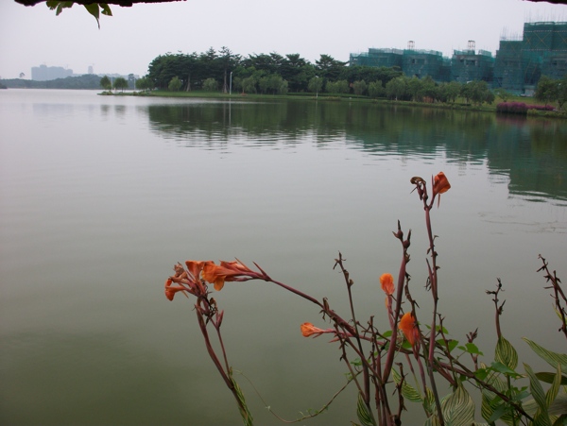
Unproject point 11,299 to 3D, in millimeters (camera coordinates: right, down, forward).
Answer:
(-1396, 447, 2742)

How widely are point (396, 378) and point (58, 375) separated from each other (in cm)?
151

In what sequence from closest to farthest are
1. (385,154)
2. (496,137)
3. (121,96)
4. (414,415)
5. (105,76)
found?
1. (414,415)
2. (385,154)
3. (496,137)
4. (121,96)
5. (105,76)

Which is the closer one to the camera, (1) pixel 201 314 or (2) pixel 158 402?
(1) pixel 201 314

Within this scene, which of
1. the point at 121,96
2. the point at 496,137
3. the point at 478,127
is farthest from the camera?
the point at 121,96

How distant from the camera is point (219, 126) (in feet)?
45.1

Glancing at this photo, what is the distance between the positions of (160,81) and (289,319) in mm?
60230

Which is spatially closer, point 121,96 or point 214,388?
point 214,388

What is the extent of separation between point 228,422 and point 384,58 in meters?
69.9

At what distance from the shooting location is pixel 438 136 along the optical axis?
13.1 m

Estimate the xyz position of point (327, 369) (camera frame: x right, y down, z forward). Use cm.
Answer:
(18, 63, 214)

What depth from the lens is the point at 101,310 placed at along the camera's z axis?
264cm

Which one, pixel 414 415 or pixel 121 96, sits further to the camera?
pixel 121 96

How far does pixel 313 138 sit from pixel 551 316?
9.00 metres

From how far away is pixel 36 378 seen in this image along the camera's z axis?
2.03m

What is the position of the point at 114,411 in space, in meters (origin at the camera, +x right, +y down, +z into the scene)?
(-0.59, 0.69, 1.85)

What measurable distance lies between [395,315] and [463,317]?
2.04 metres

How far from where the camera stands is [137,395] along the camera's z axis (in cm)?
194

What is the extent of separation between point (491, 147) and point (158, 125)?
7.93 metres

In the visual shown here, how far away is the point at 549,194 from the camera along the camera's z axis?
6055mm

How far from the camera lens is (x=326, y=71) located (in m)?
55.1

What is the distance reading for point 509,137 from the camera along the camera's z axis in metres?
13.6

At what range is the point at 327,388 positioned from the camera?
6.63 ft
